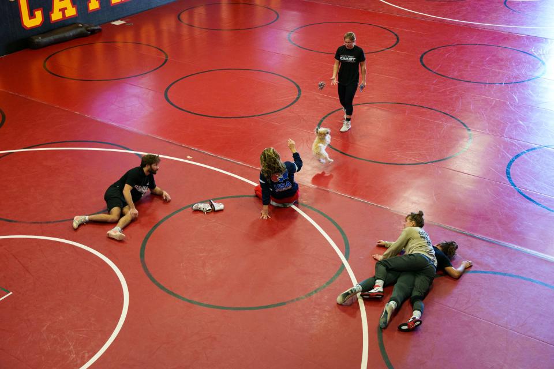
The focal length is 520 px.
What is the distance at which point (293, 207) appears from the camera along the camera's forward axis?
7305mm

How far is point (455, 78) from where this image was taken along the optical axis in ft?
37.7

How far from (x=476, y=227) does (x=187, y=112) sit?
5625 millimetres

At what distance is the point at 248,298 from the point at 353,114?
17.3ft

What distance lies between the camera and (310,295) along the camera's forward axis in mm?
5816

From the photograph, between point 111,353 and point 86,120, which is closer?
point 111,353

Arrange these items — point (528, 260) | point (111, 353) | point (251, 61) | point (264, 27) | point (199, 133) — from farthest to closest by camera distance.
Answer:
point (264, 27) > point (251, 61) > point (199, 133) > point (528, 260) > point (111, 353)

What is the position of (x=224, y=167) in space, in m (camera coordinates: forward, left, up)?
(8.20, 0.82, 0.27)

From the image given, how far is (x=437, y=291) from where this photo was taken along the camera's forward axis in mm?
5926

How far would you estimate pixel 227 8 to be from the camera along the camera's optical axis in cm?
1611

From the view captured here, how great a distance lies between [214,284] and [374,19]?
37.9 feet

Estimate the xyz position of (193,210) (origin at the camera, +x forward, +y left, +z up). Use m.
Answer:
(7.18, 1.15, -0.36)

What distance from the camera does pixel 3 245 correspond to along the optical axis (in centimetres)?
645

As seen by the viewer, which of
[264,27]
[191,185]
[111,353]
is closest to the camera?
[111,353]

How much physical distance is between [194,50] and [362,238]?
7988 millimetres

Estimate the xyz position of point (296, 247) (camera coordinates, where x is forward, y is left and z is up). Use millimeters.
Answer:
(6551, -248, -781)

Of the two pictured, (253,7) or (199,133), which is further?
(253,7)

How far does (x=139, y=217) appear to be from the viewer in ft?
23.2

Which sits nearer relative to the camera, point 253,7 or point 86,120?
point 86,120

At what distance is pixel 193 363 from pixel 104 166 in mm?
4207

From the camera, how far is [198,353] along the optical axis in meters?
5.11

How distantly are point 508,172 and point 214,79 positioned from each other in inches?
244

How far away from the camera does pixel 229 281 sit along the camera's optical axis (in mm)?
6000
